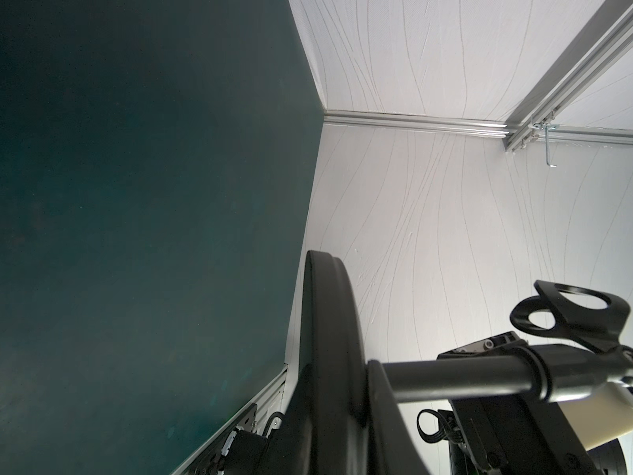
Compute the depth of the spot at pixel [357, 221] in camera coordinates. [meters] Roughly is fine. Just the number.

0.79

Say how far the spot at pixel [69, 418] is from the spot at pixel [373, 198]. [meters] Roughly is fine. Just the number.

0.72

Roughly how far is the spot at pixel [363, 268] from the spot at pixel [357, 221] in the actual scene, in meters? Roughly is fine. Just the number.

0.13

